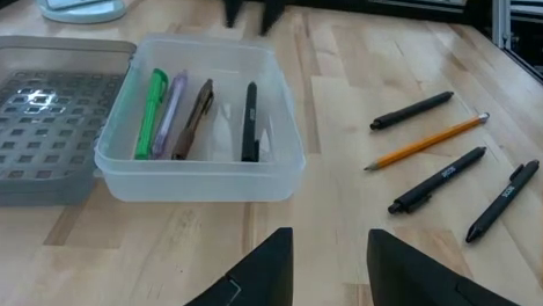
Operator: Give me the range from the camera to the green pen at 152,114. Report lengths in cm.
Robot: 33.4 centimeters
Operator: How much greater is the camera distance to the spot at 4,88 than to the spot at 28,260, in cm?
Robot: 14.1 centimeters
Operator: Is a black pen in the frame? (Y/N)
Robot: Y
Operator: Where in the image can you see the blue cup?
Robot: I can't tell, because I don't see any blue cup.
